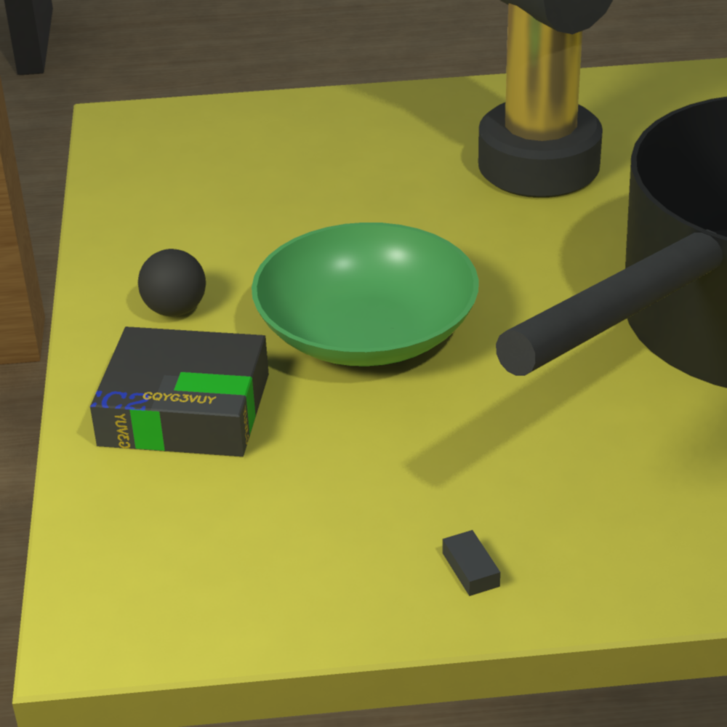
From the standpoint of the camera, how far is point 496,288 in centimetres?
95.6

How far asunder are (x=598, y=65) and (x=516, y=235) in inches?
89.27

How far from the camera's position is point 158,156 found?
3.584 feet

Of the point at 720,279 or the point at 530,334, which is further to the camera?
the point at 720,279

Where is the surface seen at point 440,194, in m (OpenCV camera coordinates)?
(0.050, -0.111, 1.043)

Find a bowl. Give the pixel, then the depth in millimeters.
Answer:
(365, 292), 949 millimeters

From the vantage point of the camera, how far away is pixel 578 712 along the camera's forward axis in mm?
1879

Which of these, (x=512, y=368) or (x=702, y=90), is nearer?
(x=512, y=368)

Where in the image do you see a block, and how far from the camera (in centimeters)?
(471,563), 75.9 centimeters

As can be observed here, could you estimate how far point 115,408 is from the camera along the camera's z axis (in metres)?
0.831

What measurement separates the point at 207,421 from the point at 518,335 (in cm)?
19.5

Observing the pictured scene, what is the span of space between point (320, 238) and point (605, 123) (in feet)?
0.875

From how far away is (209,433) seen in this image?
83.2cm

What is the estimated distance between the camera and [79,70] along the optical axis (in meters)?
3.224

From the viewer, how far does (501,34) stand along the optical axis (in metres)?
3.298

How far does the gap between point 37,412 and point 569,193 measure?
1.467 meters

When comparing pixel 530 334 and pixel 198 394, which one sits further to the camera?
pixel 198 394

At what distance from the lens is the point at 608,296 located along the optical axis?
2.470 ft

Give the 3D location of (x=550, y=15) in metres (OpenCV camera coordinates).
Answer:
(0.112, -0.208, 0.952)
